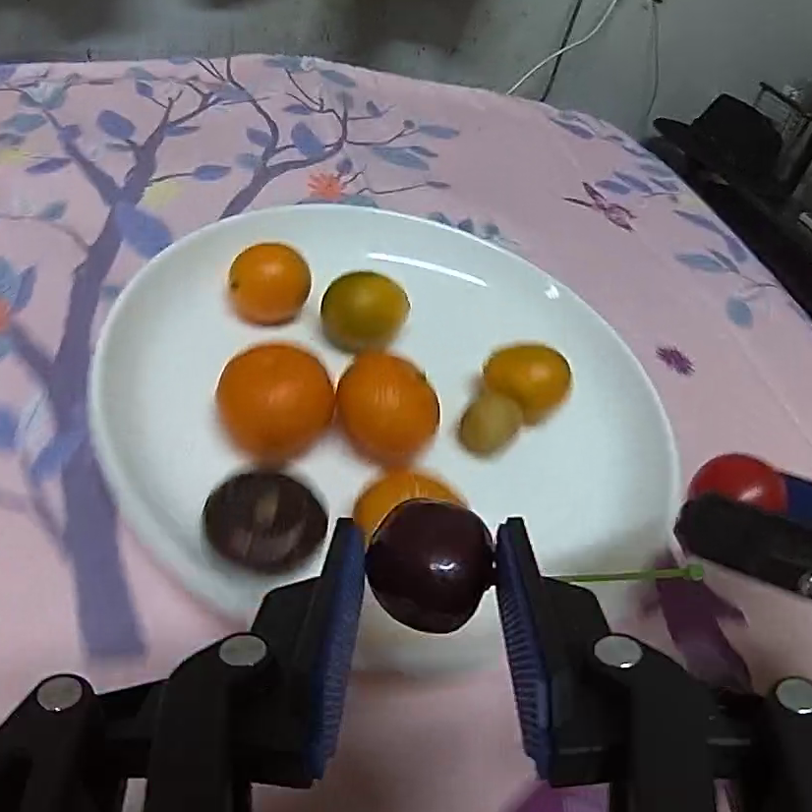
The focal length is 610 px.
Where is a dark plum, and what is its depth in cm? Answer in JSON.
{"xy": [432, 566], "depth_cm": 11.7}
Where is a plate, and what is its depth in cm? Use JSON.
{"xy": [594, 373], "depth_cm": 31.2}
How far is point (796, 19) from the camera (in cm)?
107.0
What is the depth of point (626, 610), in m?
0.24
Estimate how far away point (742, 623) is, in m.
0.24
